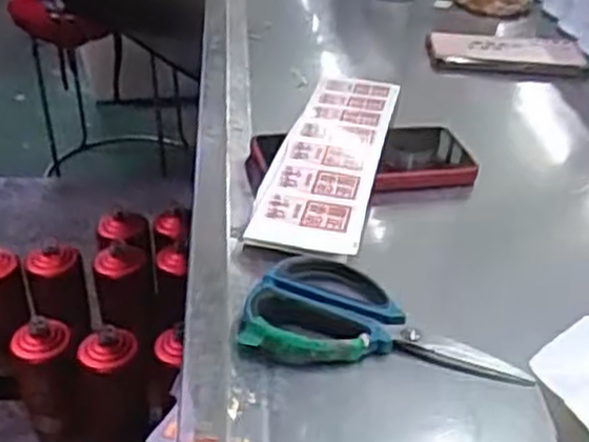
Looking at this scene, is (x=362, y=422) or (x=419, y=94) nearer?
(x=362, y=422)

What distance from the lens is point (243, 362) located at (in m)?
0.46

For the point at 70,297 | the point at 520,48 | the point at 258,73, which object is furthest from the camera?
the point at 70,297

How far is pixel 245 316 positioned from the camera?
0.48 m

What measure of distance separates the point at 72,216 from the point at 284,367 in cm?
124.0

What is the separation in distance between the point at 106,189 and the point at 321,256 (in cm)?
114.8

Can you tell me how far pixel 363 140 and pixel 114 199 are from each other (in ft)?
3.28

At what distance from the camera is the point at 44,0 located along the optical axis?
169.5 centimetres

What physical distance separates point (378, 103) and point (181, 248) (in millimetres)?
600

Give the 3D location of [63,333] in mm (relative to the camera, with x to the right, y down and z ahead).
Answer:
(-309, 151, 1127)

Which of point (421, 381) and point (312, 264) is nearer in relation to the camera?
point (421, 381)

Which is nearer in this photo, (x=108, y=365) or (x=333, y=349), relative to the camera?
(x=333, y=349)

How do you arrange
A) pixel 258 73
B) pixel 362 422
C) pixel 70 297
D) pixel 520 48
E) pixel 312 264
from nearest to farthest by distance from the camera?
pixel 362 422 < pixel 312 264 < pixel 520 48 < pixel 258 73 < pixel 70 297

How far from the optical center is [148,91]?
84.02 inches

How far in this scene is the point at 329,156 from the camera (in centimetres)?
65.0

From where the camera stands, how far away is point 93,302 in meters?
1.29

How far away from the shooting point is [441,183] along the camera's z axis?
638mm

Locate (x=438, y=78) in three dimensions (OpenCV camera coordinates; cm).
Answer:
(15.5, -15.3, 90.5)

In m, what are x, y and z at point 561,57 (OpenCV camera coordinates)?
(0.292, -0.179, 0.918)

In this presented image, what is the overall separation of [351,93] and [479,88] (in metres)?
0.21

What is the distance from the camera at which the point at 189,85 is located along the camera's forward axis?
222.7 cm

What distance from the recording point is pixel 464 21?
3.496 ft

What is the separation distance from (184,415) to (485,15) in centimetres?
78.6
